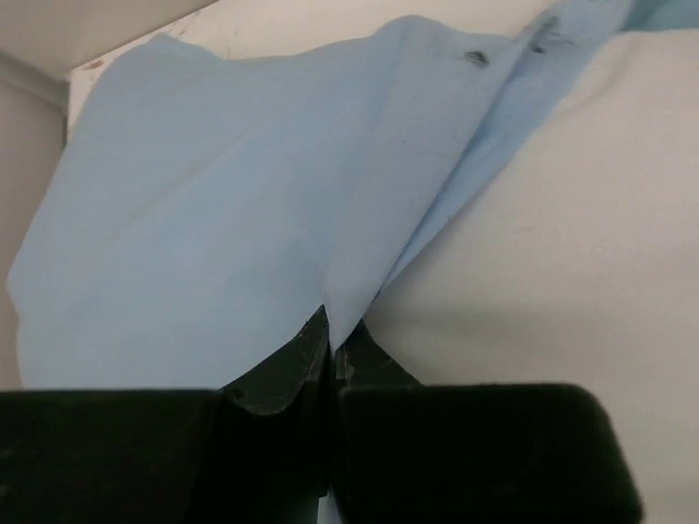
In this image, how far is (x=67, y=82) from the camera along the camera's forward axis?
0.621 metres

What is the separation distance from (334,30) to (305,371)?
385mm

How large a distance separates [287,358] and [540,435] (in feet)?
0.230

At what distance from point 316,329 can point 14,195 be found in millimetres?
699

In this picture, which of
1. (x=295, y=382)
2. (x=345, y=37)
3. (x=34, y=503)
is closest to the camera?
(x=34, y=503)

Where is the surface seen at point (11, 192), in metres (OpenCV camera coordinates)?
(-0.491, -0.109, 0.609)

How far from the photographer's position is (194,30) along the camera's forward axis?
47.9 centimetres

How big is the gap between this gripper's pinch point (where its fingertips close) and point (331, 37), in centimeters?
33.1

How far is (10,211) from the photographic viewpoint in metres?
0.605

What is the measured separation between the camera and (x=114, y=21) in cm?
50.3

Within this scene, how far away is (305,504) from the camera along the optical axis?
7.5 cm

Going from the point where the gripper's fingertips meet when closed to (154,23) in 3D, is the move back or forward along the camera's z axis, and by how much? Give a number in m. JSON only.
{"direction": "forward", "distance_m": 0.359}

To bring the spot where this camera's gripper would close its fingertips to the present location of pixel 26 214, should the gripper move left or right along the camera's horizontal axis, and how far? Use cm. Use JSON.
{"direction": "left", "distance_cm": 47.2}

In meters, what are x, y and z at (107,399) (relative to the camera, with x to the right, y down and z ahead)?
(-0.020, 0.011, 0.034)

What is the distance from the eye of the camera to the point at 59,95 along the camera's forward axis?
0.643 meters

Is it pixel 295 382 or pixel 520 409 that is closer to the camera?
pixel 520 409

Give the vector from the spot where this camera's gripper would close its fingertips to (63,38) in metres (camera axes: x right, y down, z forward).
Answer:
(-0.358, -0.305, 0.383)

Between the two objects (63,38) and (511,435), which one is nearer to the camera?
(511,435)

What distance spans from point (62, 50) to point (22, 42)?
4.2 cm

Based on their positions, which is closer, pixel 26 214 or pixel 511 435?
pixel 511 435

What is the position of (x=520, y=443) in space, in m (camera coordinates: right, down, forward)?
(0.013, 0.013, 0.032)

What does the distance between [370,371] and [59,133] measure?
2.590ft

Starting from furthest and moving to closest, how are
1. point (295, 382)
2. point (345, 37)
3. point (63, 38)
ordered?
point (63, 38), point (345, 37), point (295, 382)

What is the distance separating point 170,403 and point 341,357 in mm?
64

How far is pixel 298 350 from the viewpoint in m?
0.100

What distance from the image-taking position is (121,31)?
0.521 metres

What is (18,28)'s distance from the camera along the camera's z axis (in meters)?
0.516
